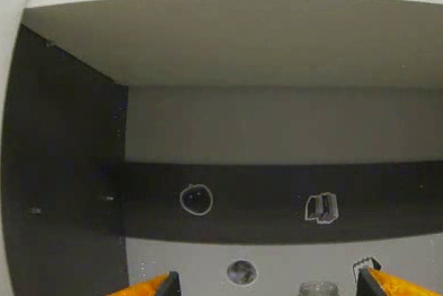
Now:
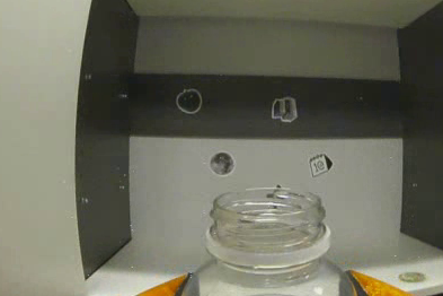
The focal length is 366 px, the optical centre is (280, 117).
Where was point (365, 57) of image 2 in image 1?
[426, 130]
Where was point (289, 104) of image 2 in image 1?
[327, 201]
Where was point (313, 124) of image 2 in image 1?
[359, 224]
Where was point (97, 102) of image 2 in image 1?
[58, 236]
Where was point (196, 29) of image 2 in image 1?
[201, 101]
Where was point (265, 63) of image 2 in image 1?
[296, 147]
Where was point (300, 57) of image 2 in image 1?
[342, 135]
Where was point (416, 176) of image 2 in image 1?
out of view
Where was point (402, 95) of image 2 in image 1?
out of view
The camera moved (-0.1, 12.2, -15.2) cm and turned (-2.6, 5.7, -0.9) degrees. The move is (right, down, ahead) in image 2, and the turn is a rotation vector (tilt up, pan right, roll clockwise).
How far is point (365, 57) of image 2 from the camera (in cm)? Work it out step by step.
In image 1: (426, 130)
Lens distortion: too large to triangulate
Depth ≈ 63.5 cm
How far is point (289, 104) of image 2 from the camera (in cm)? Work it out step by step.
In image 1: (327, 201)
Lens distortion: too large to triangulate
Depth ≈ 60.3 cm
